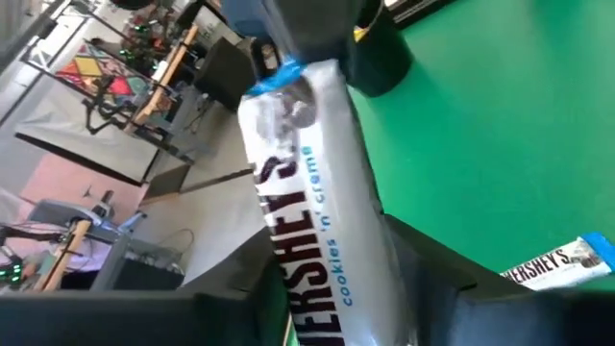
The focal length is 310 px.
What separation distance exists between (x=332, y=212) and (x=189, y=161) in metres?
4.308

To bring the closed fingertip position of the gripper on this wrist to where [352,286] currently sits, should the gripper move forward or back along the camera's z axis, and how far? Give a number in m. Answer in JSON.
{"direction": "back", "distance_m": 0.036}

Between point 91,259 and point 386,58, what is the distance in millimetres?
3032

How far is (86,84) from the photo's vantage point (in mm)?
3580

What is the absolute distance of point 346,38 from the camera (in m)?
0.072

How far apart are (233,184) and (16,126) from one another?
2875mm

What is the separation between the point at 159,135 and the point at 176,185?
0.665m

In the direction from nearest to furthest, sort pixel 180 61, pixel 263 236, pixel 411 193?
pixel 263 236 < pixel 411 193 < pixel 180 61

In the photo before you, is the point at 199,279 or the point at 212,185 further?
the point at 212,185

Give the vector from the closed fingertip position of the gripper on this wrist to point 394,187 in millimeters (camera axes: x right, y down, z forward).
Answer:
(108, -2, 324)

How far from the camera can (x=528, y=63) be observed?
1.231 feet

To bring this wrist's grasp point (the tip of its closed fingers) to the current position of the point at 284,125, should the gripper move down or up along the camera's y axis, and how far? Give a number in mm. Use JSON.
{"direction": "up", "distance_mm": 31}

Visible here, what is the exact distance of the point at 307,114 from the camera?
69 mm

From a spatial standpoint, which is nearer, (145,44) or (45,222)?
(45,222)

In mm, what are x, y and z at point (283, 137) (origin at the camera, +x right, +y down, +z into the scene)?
(-6, -9, 72)

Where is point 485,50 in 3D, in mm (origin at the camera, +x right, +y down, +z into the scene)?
(247, -176, 433)

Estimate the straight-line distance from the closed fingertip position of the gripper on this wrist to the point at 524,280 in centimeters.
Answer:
25.4

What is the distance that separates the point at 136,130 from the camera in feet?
11.999

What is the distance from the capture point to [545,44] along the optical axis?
37.0 centimetres

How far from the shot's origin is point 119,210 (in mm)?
3980

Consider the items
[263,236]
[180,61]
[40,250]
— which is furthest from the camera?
[180,61]

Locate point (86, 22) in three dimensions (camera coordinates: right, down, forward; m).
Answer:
(-2.567, -1.765, 3.545)

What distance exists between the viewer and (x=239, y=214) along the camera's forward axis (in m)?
2.465

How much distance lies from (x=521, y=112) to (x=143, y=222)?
472.8 centimetres

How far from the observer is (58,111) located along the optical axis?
12.334 feet

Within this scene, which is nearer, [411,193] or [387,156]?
[411,193]

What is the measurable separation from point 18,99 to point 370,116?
4612mm
